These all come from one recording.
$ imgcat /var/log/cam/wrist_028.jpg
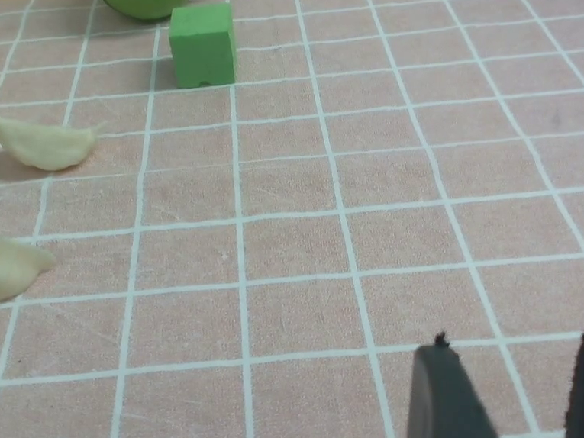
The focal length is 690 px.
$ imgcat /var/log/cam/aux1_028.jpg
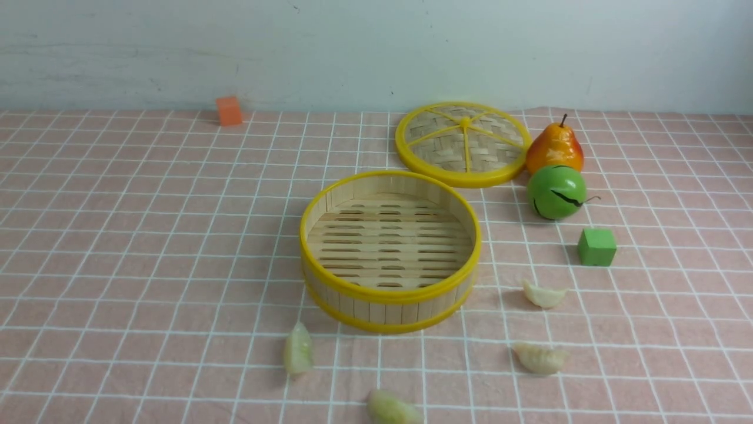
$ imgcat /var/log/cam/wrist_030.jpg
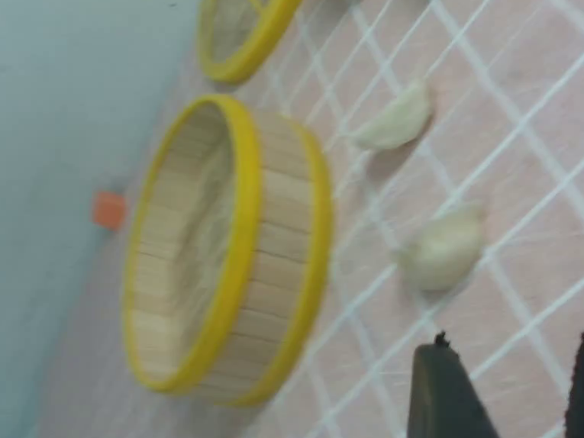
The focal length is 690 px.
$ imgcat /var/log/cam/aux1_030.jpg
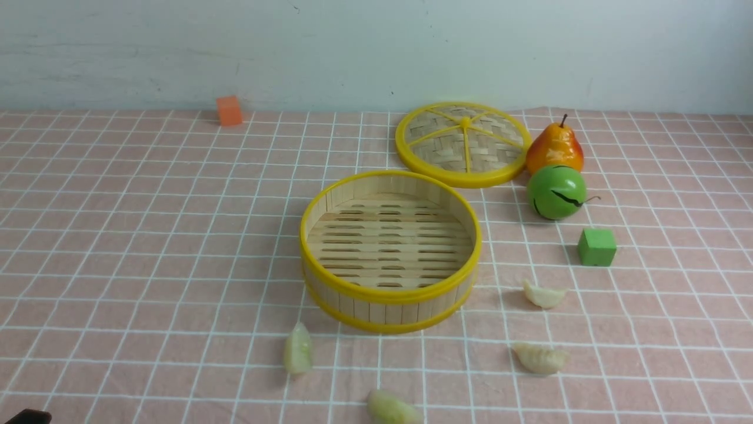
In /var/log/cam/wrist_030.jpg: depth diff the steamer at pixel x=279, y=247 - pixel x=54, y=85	-37.9 centimetres.
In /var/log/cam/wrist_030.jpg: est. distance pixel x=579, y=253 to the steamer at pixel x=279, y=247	18.1 centimetres.
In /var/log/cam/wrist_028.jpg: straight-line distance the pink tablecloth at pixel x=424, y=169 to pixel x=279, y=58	13.4 centimetres.
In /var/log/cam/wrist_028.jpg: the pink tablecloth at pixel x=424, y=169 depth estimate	34.7 centimetres.
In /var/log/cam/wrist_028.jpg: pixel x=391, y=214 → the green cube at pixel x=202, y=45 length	15.3 centimetres.
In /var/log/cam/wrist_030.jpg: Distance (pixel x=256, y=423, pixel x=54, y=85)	50.5 centimetres.
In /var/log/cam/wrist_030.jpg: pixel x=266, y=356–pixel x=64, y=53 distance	50.6 centimetres.
